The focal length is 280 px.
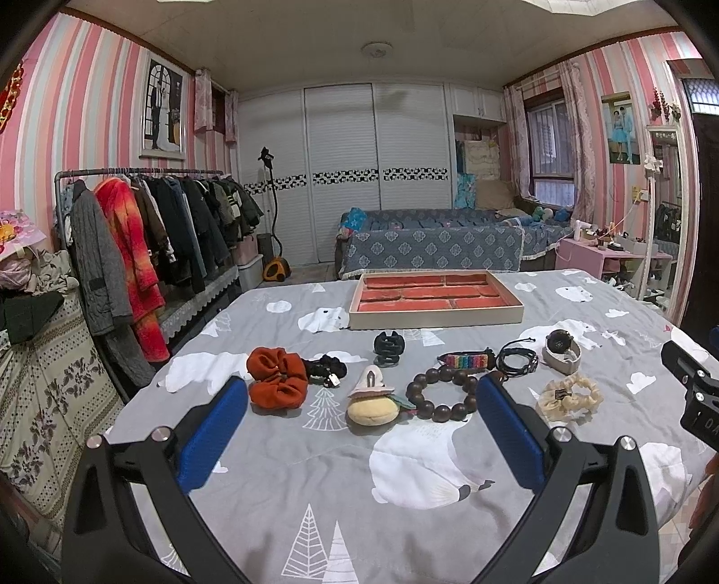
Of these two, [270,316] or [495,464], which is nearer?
[495,464]

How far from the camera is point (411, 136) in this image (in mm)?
3264

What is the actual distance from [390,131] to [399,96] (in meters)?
0.57

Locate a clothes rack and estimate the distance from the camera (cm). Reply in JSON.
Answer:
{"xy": [148, 234], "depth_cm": 114.3}

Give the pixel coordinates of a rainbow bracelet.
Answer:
(465, 360)

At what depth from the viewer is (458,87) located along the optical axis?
2952 millimetres

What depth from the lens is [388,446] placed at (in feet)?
0.83

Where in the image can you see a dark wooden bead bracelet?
(443, 393)

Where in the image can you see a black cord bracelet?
[518, 360]

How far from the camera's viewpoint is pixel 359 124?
3.20 m

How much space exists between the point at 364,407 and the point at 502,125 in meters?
4.48

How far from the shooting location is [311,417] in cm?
30.2

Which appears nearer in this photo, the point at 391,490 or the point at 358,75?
the point at 391,490

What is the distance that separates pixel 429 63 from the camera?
8.221 ft

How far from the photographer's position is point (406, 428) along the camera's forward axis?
0.27 metres

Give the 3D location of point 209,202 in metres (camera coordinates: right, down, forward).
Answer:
(-1.114, -0.684, 1.752)

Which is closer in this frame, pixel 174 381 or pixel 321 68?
pixel 174 381

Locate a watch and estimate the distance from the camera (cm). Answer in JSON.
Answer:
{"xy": [561, 351], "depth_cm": 35.1}

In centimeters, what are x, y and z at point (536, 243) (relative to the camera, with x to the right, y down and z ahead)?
(135.3, -39.0, 178.1)

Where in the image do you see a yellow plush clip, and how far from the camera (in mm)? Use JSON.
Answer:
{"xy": [372, 408], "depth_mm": 267}

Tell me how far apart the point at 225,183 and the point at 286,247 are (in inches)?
64.68

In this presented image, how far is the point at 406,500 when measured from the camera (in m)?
0.19

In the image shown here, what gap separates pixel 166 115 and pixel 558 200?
4397 mm
